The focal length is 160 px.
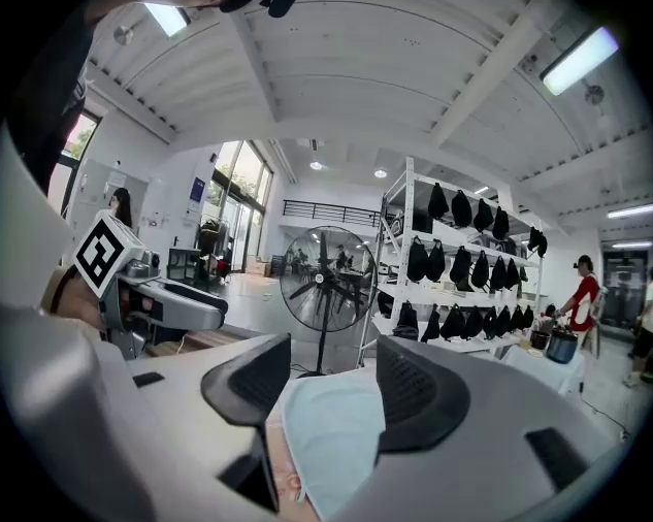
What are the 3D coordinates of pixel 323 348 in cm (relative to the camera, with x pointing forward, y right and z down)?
(122.7, -2.9, 74.3)

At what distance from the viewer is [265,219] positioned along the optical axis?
238.94 inches

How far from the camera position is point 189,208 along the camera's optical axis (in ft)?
7.862

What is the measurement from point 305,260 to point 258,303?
1893 mm

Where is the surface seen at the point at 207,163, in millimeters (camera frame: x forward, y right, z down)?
(2535, -2554, -2074)

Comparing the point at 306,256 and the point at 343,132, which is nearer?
the point at 306,256

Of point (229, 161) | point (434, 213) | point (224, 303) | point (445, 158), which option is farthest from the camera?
point (229, 161)

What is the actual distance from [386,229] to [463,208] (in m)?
0.666

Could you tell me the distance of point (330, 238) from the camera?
3.805 feet

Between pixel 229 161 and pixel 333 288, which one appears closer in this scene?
pixel 333 288

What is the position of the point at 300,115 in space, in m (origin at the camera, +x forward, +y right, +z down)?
(1.489, -0.331, -1.810)

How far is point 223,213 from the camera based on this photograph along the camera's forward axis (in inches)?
148.40

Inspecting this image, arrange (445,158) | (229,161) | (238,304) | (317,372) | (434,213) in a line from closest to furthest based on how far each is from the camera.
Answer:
(434,213) → (317,372) → (445,158) → (238,304) → (229,161)

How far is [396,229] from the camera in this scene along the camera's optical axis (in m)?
1.205

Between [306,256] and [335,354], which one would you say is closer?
[306,256]

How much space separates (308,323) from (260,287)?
2970mm

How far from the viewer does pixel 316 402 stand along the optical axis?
391mm

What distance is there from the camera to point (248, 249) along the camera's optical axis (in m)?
5.294

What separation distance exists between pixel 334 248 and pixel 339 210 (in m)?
5.856

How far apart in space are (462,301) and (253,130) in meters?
2.907

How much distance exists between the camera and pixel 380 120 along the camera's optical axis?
1452 mm

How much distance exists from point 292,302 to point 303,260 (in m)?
0.359

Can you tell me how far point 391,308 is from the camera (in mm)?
2393
